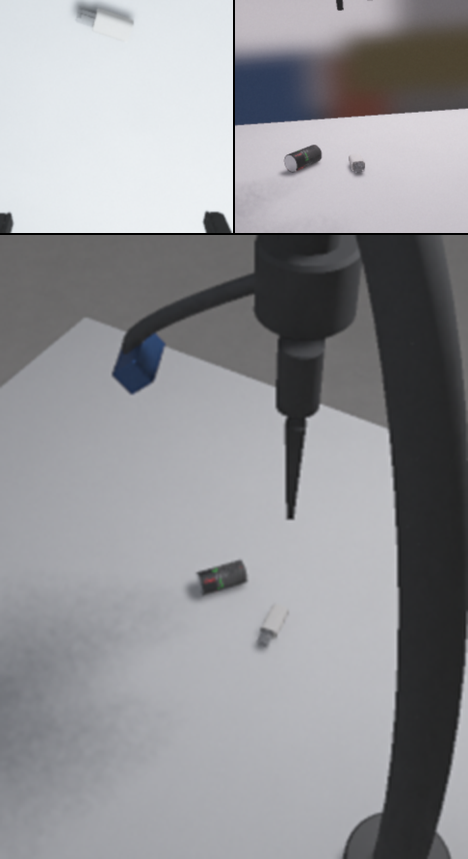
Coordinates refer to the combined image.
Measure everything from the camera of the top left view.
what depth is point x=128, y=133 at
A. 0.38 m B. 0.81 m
A. 0.38 m

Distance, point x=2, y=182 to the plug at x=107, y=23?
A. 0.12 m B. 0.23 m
B. 0.23 m

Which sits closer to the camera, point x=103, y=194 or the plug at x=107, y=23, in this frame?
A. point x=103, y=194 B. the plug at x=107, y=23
B. the plug at x=107, y=23

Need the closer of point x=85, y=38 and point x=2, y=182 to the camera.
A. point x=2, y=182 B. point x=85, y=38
B. point x=85, y=38

